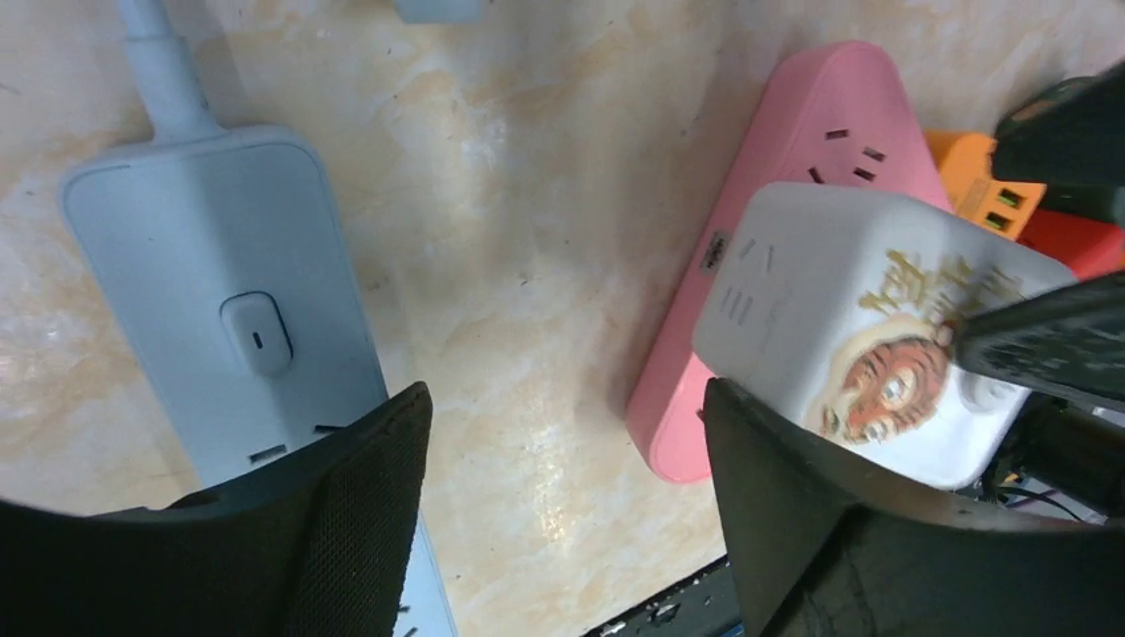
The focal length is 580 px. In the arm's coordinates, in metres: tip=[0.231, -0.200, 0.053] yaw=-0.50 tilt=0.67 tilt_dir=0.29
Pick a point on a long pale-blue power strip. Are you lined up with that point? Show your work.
Long pale-blue power strip: at (212, 266)
Where the gripper would land if lowered vertically: (507, 332)
Error right in the picture ~ -0.072 m
Error up in the picture ~ 0.043 m
Picture right, in the arm's axes = (cos(yaw), sin(yaw)) = (cos(-0.50), sin(-0.50)) = (0.878, -0.479)
Picture up, in the arm's axes = (-sin(yaw), cos(yaw)) = (0.479, 0.878)
Move = error right * picture right + error up * picture up = -0.072 * (0.878, -0.479) + 0.043 * (0.479, 0.878) = (-0.043, 0.072) m
New position = tip + move = (0.231, -0.200) + (-0.043, 0.072) = (0.188, -0.128) m
Length of the move = sqrt((-0.043)**2 + 0.072**2) = 0.084 m
Lined up (within 0.02 m)? 0.084 >= 0.02, so no
